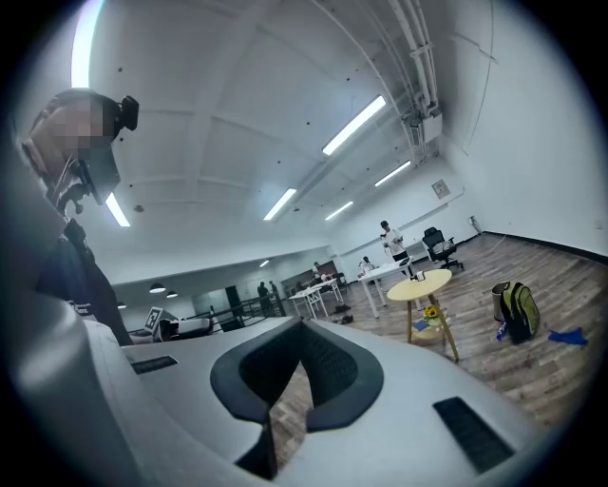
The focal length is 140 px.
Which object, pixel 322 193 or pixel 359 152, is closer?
pixel 359 152

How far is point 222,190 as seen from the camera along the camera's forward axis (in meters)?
3.536

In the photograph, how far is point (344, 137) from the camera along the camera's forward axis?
6.679 ft

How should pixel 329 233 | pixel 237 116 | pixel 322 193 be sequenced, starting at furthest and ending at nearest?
pixel 329 233 → pixel 322 193 → pixel 237 116

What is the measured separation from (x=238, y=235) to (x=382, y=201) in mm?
5757

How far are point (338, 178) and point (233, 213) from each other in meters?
3.759

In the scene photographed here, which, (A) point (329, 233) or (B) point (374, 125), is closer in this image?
(B) point (374, 125)

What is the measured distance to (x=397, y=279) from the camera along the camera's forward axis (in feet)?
13.674

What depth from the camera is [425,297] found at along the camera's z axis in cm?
211.4

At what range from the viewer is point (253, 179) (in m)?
3.567

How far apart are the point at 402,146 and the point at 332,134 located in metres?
2.525

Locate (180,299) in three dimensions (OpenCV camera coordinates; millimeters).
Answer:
(-6864, 3196, 6353)

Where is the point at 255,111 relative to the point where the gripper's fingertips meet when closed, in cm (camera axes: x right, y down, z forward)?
(-83.2, -237.7, 187.1)

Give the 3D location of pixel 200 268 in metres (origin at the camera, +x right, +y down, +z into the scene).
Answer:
(-2.735, 0.714, 3.399)

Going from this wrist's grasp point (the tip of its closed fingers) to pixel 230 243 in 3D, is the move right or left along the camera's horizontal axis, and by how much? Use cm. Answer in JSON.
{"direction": "left", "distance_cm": 221.9}

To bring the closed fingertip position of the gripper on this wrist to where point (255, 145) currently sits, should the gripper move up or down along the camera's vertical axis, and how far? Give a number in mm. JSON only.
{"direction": "up", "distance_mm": 2120}

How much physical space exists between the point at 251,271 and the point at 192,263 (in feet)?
17.043

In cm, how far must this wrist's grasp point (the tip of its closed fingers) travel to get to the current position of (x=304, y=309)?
551.6

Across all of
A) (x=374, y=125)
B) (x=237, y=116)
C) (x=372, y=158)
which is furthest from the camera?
(x=372, y=158)

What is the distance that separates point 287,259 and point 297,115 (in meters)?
6.106

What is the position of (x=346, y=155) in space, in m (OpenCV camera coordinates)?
(1.126, -2.221, 3.284)

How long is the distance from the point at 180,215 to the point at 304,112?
413.1 cm

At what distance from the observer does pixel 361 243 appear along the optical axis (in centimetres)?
643.4

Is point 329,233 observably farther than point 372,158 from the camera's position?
Yes

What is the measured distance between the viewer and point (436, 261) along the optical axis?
2.751 m

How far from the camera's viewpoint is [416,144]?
2.752m

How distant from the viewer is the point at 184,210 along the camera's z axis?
3.561 metres
